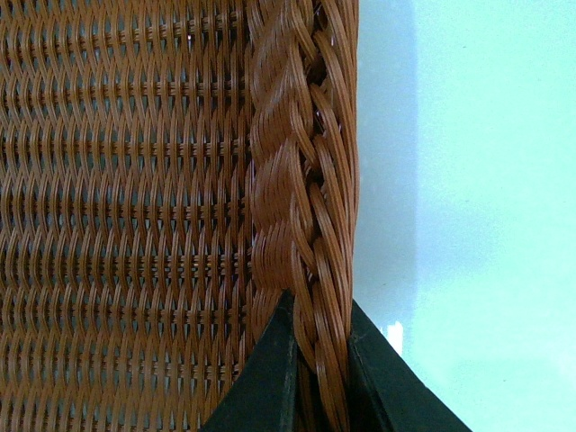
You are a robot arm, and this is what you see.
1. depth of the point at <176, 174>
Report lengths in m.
0.147 m
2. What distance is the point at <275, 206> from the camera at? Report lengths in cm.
9.6 cm
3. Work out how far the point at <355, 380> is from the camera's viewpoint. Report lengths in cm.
7.0 cm
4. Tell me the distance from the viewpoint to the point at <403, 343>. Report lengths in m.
0.145 m
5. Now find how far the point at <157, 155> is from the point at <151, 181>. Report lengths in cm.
1.1 cm
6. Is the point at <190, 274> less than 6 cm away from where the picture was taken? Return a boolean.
False
